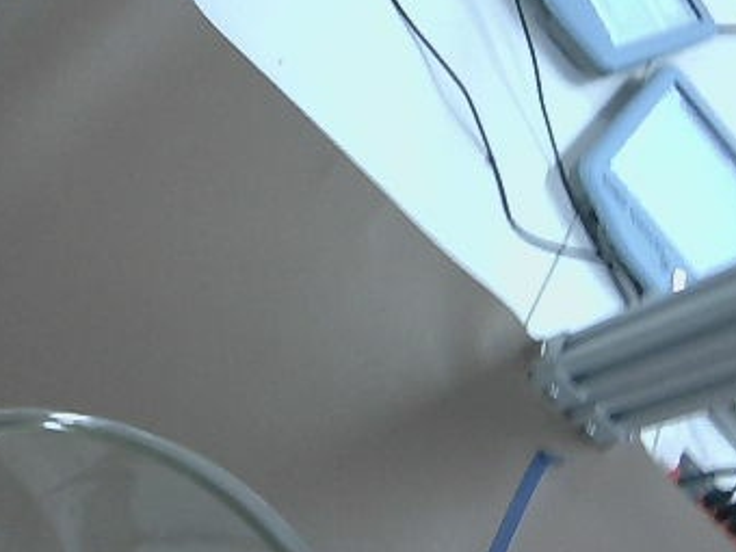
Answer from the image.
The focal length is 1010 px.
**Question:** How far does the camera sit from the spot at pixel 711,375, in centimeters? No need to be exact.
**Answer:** 53 centimeters.

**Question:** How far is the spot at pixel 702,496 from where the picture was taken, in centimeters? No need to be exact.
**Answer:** 72 centimeters.

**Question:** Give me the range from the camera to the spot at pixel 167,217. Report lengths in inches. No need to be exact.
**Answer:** 20 inches.

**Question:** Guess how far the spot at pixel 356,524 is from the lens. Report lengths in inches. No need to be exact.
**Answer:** 20 inches.

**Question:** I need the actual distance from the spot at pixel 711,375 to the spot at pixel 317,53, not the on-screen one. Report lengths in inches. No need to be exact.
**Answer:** 15 inches.

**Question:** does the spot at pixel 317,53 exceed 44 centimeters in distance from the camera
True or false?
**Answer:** True.

